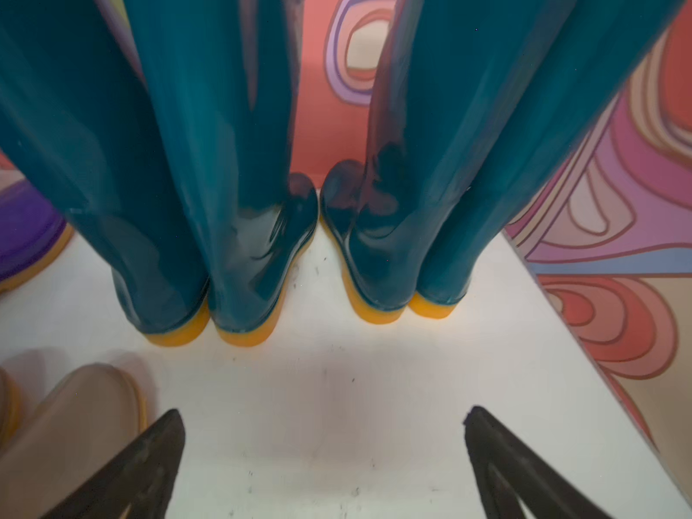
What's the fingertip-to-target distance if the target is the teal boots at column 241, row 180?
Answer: 112 mm.
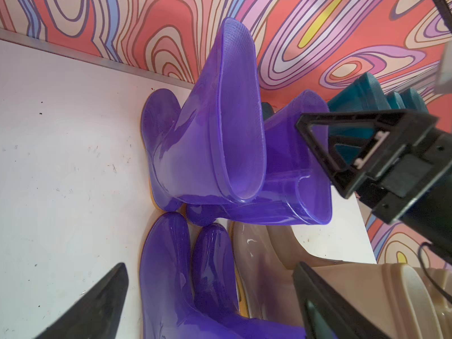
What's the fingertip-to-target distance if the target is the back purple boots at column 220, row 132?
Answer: 89 mm.
